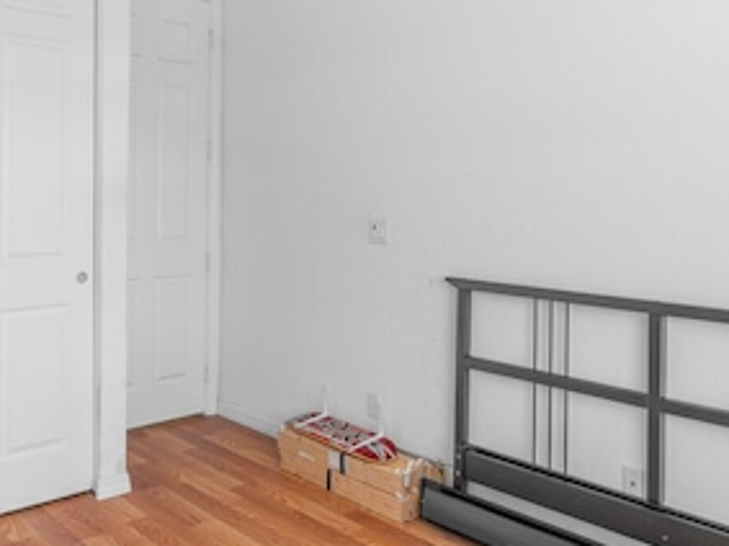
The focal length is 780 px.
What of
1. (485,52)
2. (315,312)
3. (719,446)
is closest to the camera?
(719,446)

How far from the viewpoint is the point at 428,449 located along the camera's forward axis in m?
3.54

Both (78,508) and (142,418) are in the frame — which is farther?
(142,418)

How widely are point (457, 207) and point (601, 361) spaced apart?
2.75ft

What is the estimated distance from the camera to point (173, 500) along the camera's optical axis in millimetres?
3392

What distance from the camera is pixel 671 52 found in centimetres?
266

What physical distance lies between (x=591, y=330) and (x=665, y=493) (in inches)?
22.5

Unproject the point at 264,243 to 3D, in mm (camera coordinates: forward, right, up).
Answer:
(4246, -565, 172)

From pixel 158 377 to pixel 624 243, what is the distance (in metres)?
2.67

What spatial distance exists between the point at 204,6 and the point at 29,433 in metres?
2.52

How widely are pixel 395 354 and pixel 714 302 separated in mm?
1423

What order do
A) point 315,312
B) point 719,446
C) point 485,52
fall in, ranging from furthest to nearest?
point 315,312
point 485,52
point 719,446

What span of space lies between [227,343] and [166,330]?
374mm

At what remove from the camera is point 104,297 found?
332 centimetres

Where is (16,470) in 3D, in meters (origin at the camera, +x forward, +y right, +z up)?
(3.17, -1.44, -0.80)

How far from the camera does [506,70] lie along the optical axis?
312 cm

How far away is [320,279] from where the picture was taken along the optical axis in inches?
156

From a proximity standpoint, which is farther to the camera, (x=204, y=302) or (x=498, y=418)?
(x=204, y=302)

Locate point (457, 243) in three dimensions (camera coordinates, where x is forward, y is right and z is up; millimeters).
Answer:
(3346, 377, 137)

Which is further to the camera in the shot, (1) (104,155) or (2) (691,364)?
(1) (104,155)

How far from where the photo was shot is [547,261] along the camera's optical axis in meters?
3.06

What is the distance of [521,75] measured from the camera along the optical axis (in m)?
3.07

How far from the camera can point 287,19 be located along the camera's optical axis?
4.00 meters
